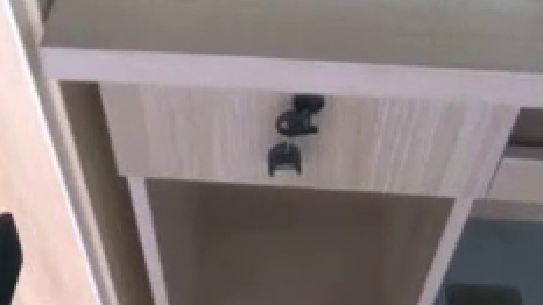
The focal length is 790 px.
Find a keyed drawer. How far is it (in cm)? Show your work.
Location: (413, 147)
Endpoints: (110, 131), (497, 151)
Size in the image = √((497 − 110)² + (151 − 131)²) = 388 px
Real size ≈ 28.4 cm
Distance = focal length × real size ÷ size in the image = 790 × 28.4 ÷ 388 = 57.8 cm
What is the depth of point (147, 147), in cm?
59.4
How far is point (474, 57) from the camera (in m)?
0.49
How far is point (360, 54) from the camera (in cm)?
49.4
